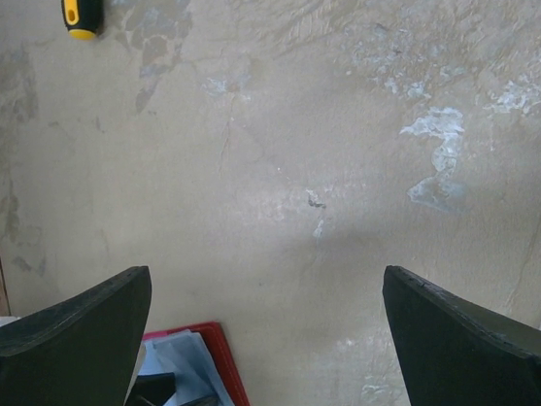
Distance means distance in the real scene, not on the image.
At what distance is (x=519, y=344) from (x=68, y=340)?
0.291ft

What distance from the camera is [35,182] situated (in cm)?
45.0

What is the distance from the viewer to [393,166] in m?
0.25

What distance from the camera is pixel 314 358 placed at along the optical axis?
0.29 m

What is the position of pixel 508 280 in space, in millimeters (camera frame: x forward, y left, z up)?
(224, -128, -41)

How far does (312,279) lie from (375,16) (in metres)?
0.17

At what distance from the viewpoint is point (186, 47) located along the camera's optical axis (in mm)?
322

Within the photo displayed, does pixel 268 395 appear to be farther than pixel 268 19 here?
Yes

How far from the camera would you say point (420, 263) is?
0.25 meters

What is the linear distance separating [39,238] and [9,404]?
44.4 centimetres

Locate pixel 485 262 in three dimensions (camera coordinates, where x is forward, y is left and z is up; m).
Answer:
(0.230, -0.118, -0.033)

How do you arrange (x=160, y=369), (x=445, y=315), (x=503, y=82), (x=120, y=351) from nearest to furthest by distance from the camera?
1. (x=445, y=315)
2. (x=120, y=351)
3. (x=503, y=82)
4. (x=160, y=369)

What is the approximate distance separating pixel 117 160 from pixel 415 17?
26.9 cm

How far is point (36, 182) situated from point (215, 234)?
246 millimetres

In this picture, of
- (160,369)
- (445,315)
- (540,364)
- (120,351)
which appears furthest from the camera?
(160,369)

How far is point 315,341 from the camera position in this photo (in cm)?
29.2

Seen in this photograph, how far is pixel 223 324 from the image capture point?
0.33m

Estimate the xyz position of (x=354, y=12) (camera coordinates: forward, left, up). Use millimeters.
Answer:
(252, -50, 114)

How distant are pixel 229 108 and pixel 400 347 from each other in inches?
8.76

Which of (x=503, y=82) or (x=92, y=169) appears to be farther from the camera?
(x=92, y=169)

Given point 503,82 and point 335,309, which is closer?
point 503,82

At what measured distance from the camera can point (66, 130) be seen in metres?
0.41

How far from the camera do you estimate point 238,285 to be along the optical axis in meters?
0.32
